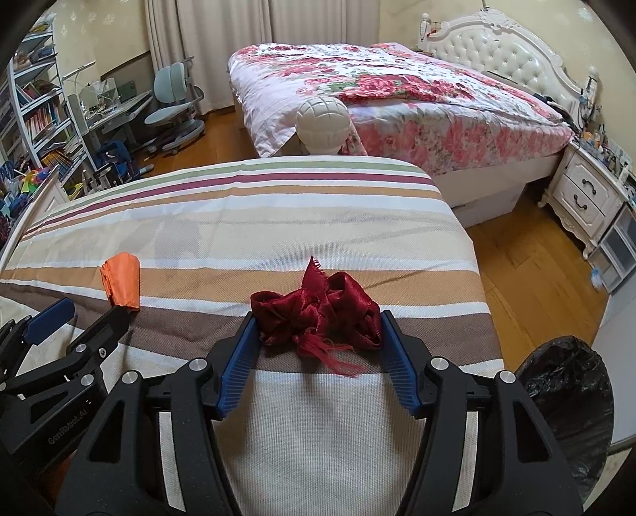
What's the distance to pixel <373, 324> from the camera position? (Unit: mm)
105 mm.
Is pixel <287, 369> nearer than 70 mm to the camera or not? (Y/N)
N.
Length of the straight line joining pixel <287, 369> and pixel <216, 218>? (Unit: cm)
12.4 cm.
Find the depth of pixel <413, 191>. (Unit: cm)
19.1 cm.
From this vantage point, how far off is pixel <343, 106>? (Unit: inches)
13.1 in.
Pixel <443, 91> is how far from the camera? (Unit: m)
0.483 m.
